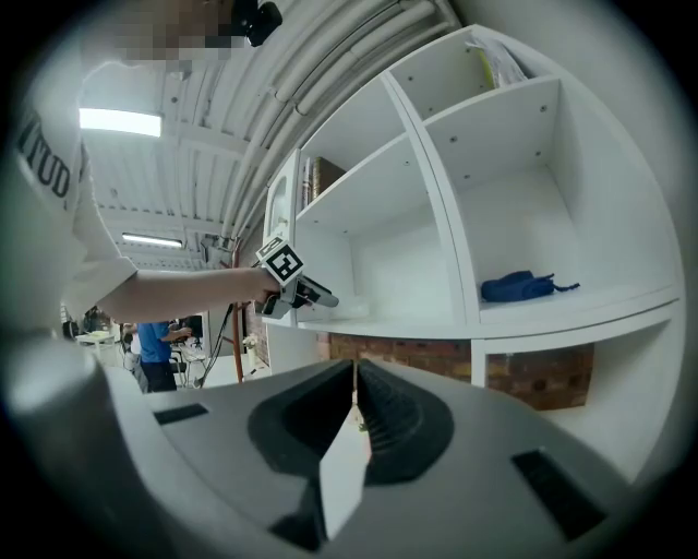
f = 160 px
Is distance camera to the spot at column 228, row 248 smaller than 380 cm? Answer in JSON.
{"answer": true}

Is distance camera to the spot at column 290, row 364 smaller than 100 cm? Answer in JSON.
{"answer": true}

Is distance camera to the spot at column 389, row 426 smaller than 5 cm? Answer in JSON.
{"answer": false}

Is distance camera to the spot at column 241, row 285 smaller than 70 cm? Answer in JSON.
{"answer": true}

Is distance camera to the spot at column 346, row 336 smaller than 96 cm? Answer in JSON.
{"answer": true}

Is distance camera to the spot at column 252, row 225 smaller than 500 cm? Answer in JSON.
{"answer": true}

